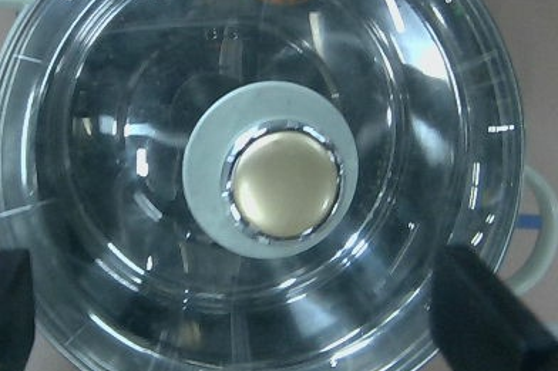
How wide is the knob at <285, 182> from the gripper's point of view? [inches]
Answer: 1.5
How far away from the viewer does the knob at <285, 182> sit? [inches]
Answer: 9.3
